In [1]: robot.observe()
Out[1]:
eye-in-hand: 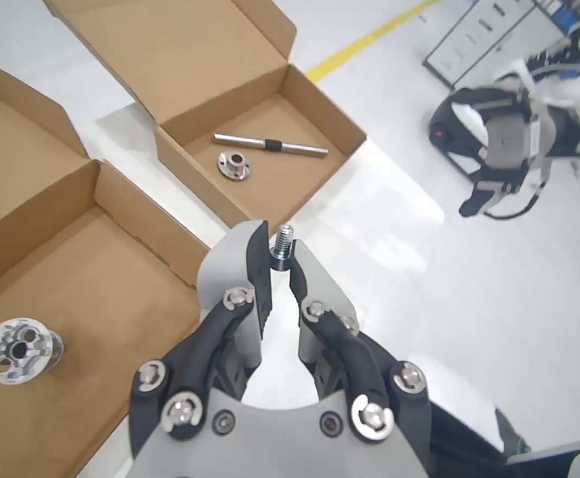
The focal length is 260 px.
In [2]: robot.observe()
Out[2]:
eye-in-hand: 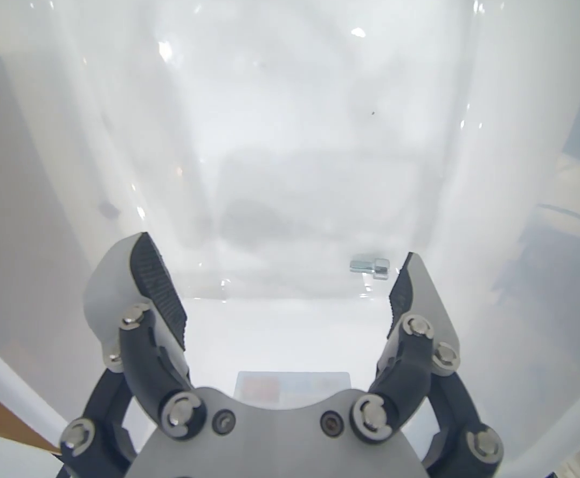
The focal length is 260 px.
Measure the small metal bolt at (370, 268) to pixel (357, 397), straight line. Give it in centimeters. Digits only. 12.6
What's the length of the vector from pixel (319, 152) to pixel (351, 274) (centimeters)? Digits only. 8.8
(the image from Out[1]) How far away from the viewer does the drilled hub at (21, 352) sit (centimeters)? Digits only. 20.2
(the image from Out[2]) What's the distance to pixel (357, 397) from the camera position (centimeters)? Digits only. 6.4
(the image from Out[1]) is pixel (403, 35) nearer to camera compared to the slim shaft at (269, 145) no
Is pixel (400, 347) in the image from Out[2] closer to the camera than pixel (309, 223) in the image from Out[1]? yes
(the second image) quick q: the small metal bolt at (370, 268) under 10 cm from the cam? no
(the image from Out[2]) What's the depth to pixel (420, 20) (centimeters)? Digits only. 11.1
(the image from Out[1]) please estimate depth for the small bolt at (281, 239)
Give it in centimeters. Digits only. 12.8
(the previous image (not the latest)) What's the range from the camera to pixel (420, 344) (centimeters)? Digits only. 124.2
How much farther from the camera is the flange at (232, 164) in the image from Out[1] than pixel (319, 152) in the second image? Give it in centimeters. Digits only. 28.1
